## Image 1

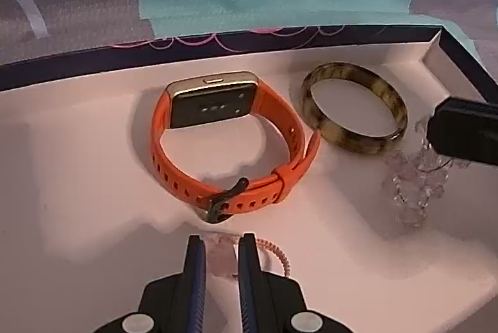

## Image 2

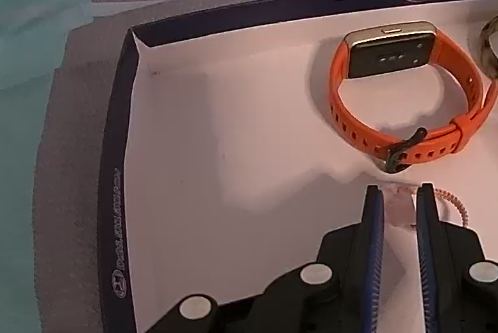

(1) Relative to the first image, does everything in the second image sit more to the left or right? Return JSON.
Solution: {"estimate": "right"}
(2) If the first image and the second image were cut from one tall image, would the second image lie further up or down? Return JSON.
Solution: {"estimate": "down"}
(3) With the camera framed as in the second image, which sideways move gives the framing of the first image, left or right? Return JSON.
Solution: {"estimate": "right"}
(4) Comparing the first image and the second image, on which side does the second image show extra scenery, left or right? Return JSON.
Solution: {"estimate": "left"}
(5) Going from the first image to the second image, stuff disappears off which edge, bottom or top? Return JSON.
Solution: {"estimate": "top"}
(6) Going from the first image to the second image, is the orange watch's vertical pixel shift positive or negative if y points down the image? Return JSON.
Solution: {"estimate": "negative"}
